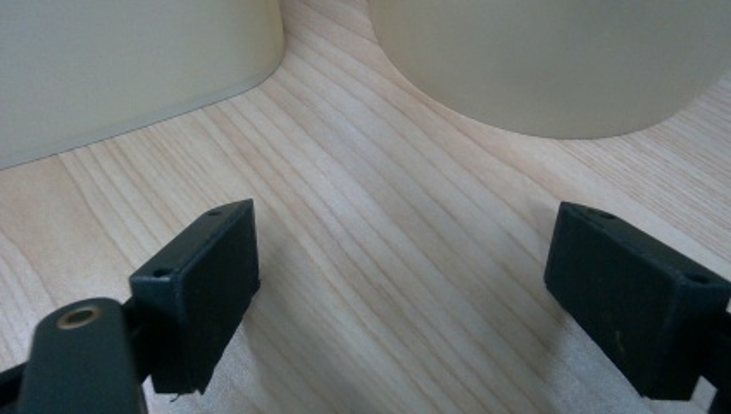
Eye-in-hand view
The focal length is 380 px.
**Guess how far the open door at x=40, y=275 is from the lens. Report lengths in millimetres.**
not in this picture

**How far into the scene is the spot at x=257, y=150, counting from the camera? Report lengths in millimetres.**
121

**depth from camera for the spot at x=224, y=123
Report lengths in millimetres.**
127

